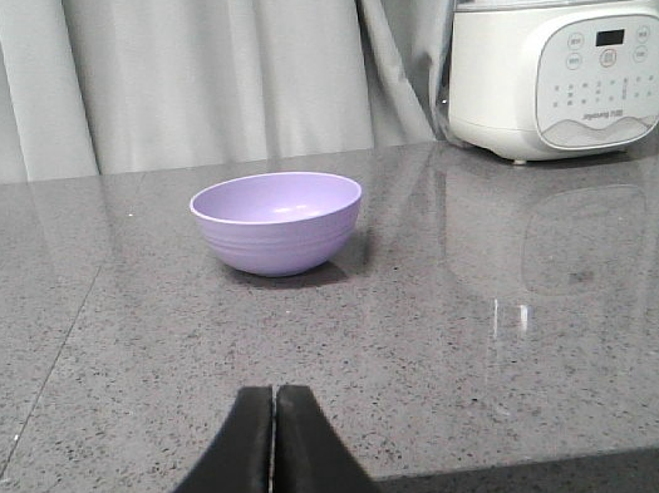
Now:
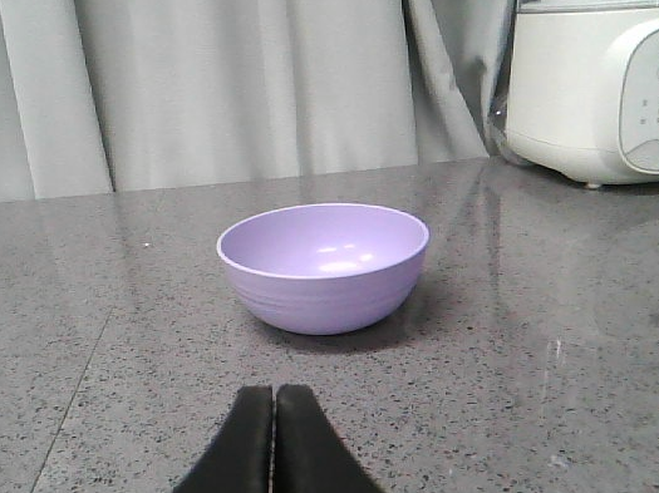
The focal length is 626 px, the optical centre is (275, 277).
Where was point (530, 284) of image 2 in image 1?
[451, 236]
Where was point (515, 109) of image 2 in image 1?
[454, 97]
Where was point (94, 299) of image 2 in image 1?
[86, 256]
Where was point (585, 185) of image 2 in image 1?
[513, 161]
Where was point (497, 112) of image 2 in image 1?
[443, 101]
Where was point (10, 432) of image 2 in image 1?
[24, 347]
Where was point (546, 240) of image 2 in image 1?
[471, 204]
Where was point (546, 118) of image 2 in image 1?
[479, 104]
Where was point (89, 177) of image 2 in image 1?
[77, 161]
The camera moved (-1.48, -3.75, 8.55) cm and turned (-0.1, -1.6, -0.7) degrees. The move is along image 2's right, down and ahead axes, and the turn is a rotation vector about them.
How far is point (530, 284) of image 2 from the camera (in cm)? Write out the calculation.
Same point in image 1: (451, 236)
Lens distortion: small
With the camera's turn undone = (451, 236) rotated by (0.1, 1.6, 0.7) degrees = (471, 237)
Shift in x = 471 - 530 = -59 px
Pixels from centre = 471 - 275 = 196 px
Depth = (focal length × move right - pixels from centre × move ahead) / shift = (626 × (-1.48) - 196 × 8.55) / (-59) = (-926.48 - 1675.8) / (-59) = -2602.28 / (-59) = 44.1 cm
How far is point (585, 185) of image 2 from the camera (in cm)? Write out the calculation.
Same point in image 1: (513, 161)
Lens distortion: small
With the camera's turn undone = (513, 161) rotated by (0.1, 1.6, 0.7) degrees = (535, 162)
Shift in x = 535 - 585 = -50 px
Pixels from centre = 535 - 275 = 260 px
Depth = (focal length × move right - pixels from centre × move ahead) / shift = (626 × (-1.48) - 260 × 8.55) / (-50) = (-926.48 - 2223) / (-50) = -3149.48 / (-50) = 63.0 cm
